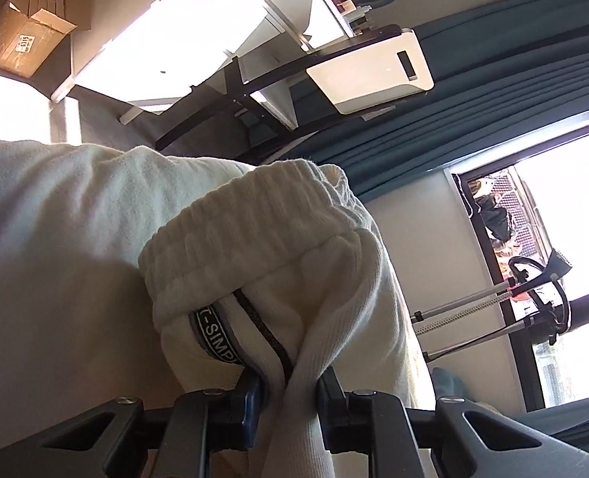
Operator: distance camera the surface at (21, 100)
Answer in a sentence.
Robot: Relative to the camera, the surface at (21, 100) sits at a depth of 0.823 meters.
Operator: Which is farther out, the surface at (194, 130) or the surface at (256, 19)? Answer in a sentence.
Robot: As for the surface at (194, 130) and the surface at (256, 19), the farther away is the surface at (194, 130).
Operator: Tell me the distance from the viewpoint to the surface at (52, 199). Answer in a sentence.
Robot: The z-distance from the camera to the surface at (52, 199) is 0.144 meters.
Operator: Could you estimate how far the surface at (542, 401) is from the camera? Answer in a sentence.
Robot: As far as I can tell, the surface at (542, 401) is 1.507 meters from the camera.
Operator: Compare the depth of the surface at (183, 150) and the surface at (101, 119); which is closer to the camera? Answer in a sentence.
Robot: Looking at the surface at (183, 150) and the surface at (101, 119), what sits nearer the lens is the surface at (101, 119).
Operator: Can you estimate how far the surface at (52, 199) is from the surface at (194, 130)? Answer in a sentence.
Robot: The direct distance between the surface at (194, 130) and the surface at (52, 199) works out to 1.517 meters.
